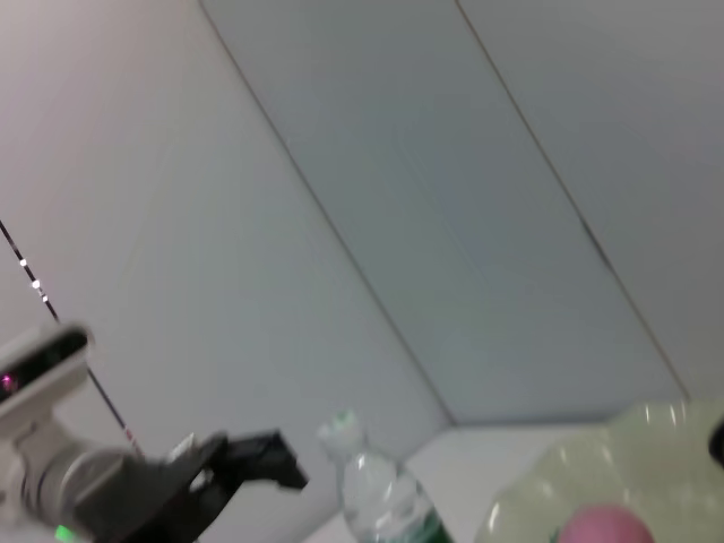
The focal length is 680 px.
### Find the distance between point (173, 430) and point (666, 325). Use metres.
I'd say 0.577 metres.

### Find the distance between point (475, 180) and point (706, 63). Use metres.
I'd say 0.261 metres.

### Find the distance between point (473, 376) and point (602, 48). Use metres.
I'd say 0.466 metres.

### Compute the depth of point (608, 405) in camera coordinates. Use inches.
Around 27.7 inches.

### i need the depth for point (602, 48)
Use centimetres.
51.9 centimetres or so.

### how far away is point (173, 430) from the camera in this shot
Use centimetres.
Looks like 84.8 centimetres.

